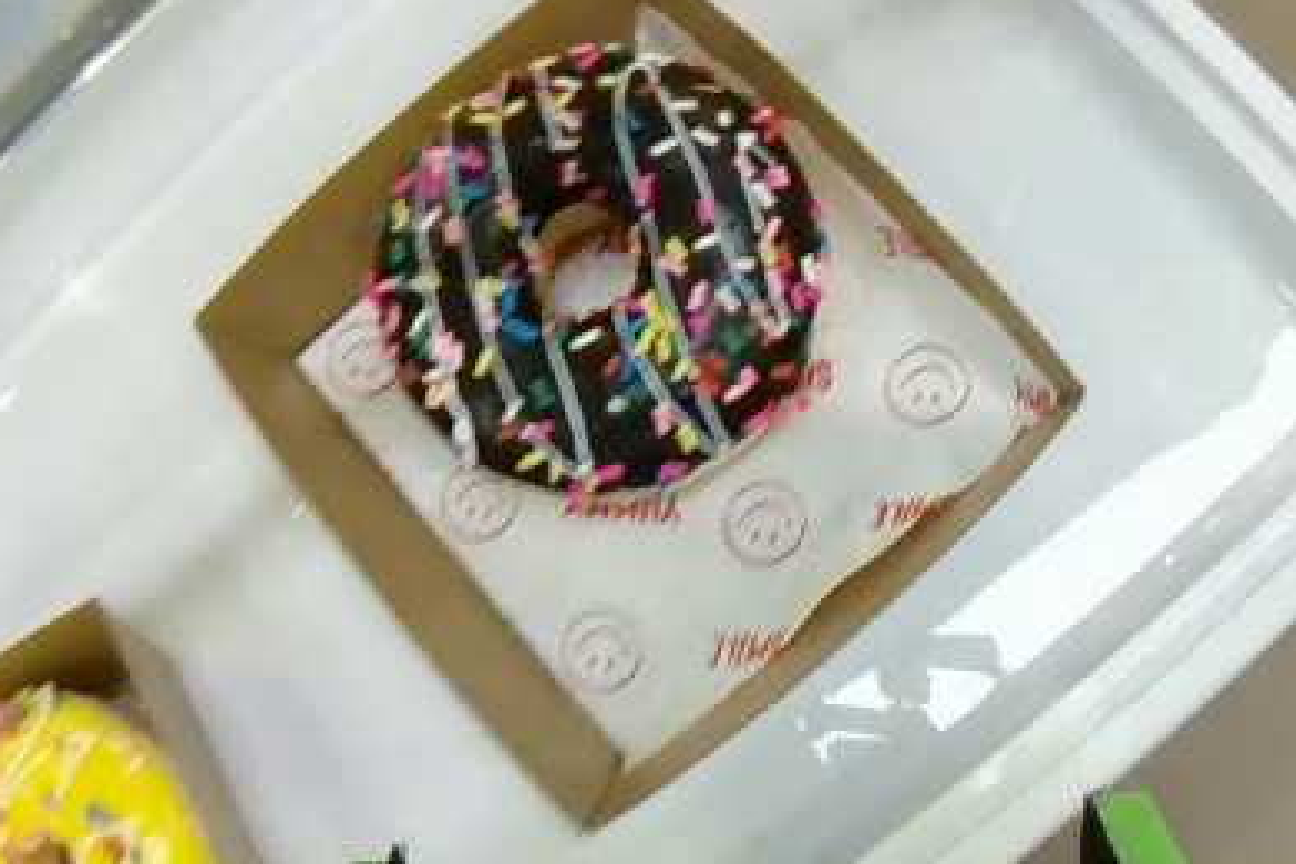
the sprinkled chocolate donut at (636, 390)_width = 89 millimetres
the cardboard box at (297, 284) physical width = 132 millimetres
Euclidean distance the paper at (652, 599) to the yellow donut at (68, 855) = 152 millimetres
